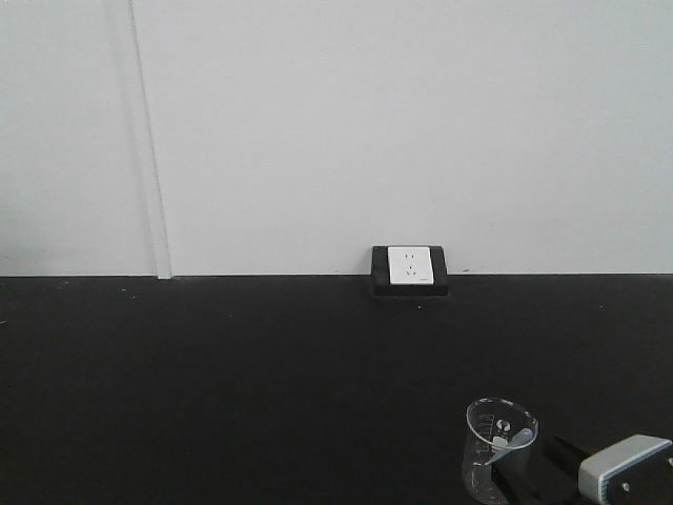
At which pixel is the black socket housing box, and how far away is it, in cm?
(396, 270), 102.6 cm
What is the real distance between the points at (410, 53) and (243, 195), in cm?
40.9
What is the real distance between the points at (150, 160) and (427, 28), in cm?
56.4
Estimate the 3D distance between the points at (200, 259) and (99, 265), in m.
0.22
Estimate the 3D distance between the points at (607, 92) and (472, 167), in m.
0.28
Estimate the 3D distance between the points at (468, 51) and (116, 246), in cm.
79.4
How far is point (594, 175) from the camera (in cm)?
102.7
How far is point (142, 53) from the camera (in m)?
0.92
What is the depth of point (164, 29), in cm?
90.2
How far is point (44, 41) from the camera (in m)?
0.90
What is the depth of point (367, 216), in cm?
105.4
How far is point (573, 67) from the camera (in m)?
0.94
